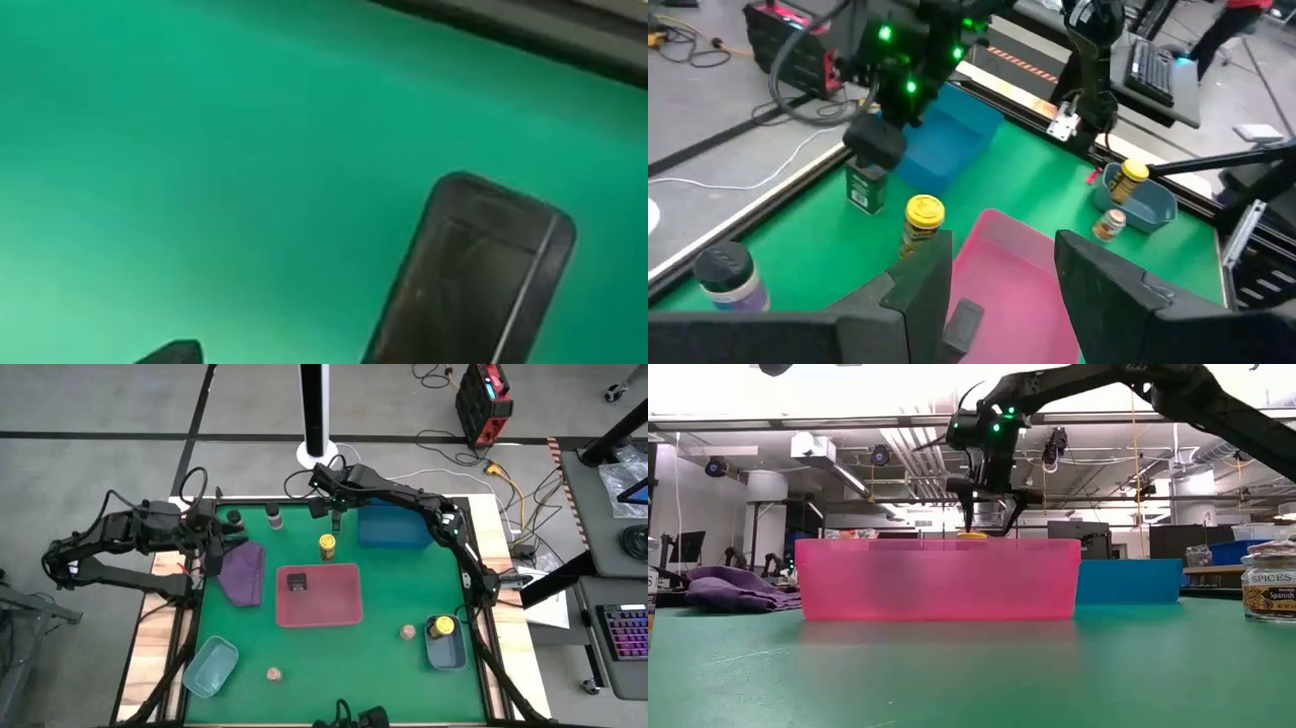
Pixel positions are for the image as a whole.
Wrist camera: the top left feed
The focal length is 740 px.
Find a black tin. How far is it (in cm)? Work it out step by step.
Position in the image: (463, 322)
Endpoints: (390, 291), (530, 350)
Size in pixels = sqrt((530 - 390)^2 + (350 - 291)^2) = 152 px
Physical size: about 3.1 cm
Depth = focal length * physical size / size in pixels = 740 * 3.1 / 152 = 15.1 cm
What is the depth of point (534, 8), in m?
0.217
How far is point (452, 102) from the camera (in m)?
0.232
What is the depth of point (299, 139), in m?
0.234
